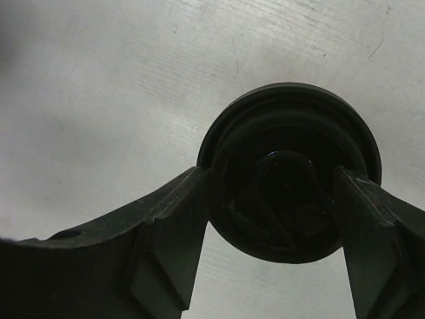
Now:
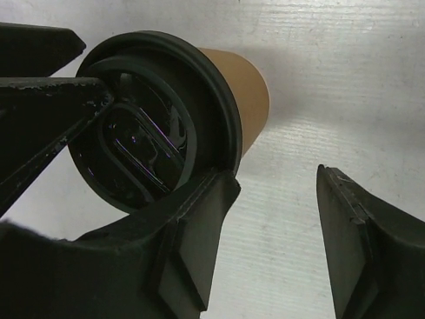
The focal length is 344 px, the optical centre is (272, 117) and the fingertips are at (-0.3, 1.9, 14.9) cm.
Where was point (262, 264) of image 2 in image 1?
[249, 290]
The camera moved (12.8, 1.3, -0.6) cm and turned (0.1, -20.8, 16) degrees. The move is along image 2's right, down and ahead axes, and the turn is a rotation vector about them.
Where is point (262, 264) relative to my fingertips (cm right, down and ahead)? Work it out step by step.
Same point in image 1: (249, 290)
Lens distortion: small
Corrected for the turn = (249, 290) rotated by (-0.1, 20.8, -16) degrees = (429, 284)
Parallax in x = 429 - 262 = 167 px
Pixels from centre = 429 - 272 = 157 px
Depth = (focal length × move right - pixels from centre × move ahead) / parallax = (344 × 12.8 - 157 × (-0.6)) / 167 = (4403.2 - (-94.2)) / 167 = 4497.4 / 167 = 26.9 cm
Right of the camera ≈ -0.9 cm
Down from the camera ≈ 11.7 cm
Offset = (right, down, depth) - fingertips = (-0.9, 11.7, 26.9) - (-0.3, 1.9, 14.9) = (-0.6, 9.8, 12.0) cm
Between the fingers? no
